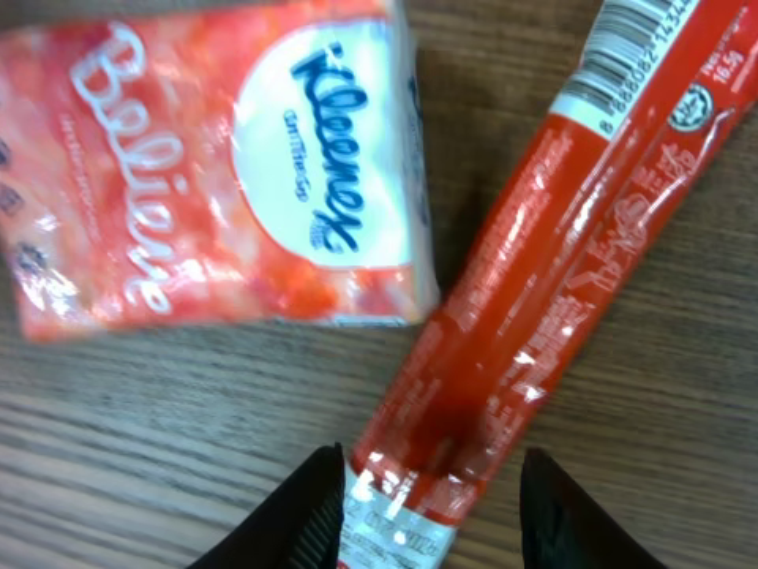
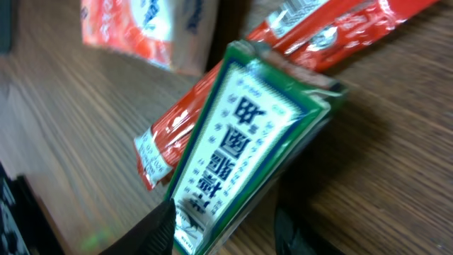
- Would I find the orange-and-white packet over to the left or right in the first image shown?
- Right.
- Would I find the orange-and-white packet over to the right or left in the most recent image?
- Left.
